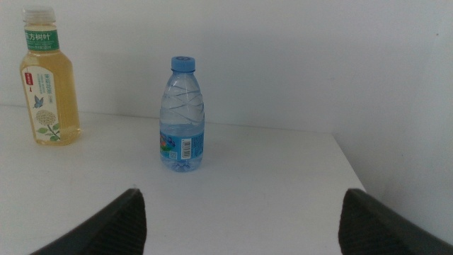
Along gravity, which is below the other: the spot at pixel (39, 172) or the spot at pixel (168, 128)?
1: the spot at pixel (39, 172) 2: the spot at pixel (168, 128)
1
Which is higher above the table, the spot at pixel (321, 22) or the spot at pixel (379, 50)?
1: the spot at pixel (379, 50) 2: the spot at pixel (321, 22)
2
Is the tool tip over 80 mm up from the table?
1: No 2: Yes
2
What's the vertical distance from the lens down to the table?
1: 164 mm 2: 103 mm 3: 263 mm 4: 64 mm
3
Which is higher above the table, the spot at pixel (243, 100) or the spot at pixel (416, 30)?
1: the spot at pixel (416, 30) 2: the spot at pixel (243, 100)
1
